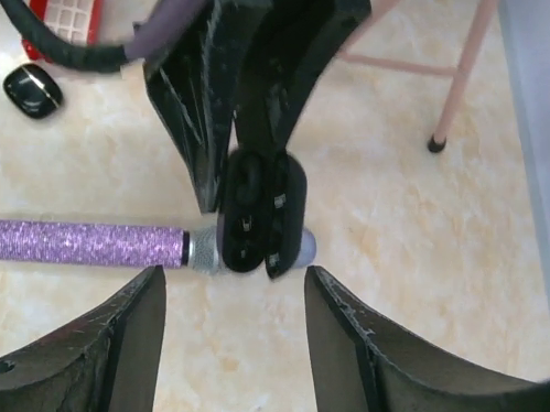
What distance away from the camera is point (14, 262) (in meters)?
0.447

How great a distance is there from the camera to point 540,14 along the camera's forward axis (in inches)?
25.40

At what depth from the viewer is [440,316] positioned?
1.912 ft

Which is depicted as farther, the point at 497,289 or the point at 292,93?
the point at 497,289

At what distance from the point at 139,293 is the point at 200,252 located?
1.156ft

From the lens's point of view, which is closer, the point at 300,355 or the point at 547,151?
the point at 300,355

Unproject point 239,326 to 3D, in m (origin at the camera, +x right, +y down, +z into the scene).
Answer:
(-0.038, 0.129, 0.507)

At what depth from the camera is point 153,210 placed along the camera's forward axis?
49.3cm

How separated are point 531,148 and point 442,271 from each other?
0.223m

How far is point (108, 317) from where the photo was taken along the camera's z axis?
3.80 inches

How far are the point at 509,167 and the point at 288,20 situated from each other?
520 mm

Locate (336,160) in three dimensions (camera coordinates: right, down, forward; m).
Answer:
(0.072, -0.054, 0.565)

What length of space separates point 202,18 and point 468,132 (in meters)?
0.518

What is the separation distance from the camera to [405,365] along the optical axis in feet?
0.249

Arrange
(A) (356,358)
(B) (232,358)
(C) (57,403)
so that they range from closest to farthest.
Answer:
(C) (57,403)
(A) (356,358)
(B) (232,358)

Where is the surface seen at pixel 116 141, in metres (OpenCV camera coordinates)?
(-0.166, -0.067, 0.490)

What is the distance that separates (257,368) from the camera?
1.664ft

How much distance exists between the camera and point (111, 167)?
0.486 metres

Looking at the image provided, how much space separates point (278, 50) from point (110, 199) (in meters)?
0.310

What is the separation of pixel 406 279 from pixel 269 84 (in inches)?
15.65

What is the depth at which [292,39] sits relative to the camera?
0.729ft

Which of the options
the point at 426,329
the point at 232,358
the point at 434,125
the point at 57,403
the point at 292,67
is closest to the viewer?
the point at 57,403

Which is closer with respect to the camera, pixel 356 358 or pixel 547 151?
pixel 356 358
